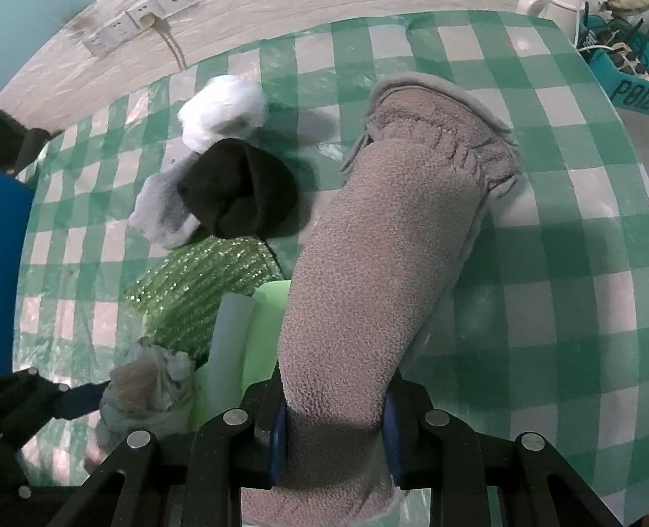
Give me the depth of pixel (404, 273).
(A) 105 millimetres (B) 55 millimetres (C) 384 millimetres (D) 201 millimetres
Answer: A
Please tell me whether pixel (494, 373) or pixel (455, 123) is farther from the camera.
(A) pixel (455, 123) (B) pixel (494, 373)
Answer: B
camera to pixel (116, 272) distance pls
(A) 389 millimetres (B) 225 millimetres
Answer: B
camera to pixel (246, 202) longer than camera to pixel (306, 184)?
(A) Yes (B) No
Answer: B
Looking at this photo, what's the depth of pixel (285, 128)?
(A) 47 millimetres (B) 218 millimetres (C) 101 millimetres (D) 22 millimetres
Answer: B
